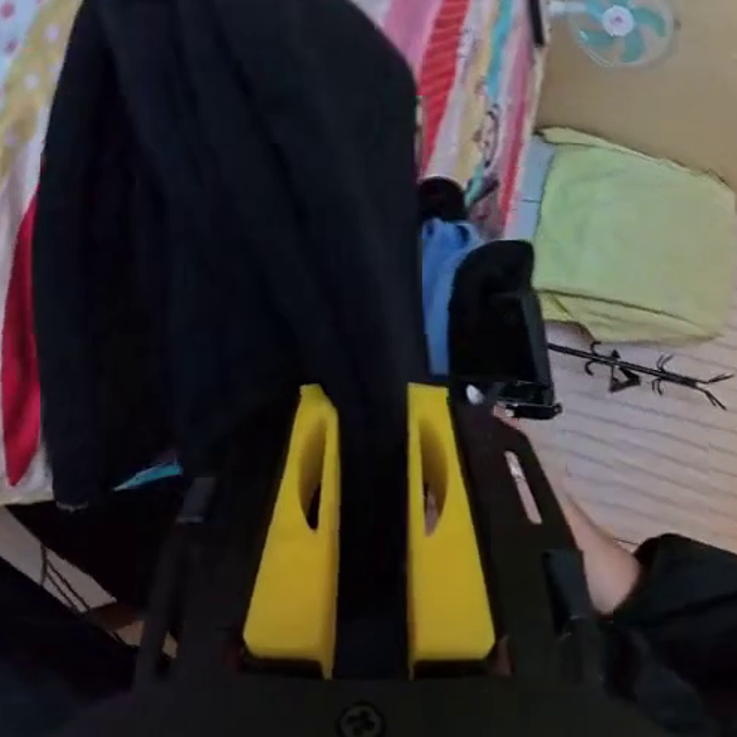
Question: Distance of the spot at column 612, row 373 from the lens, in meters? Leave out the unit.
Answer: 1.99

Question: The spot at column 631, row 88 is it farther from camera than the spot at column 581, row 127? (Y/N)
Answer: N

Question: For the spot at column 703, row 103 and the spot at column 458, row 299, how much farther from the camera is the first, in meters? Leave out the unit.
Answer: 0.70

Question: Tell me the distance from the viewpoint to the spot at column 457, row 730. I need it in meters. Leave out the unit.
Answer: 0.04

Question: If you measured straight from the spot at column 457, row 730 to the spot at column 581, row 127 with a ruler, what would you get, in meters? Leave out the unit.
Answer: 2.32

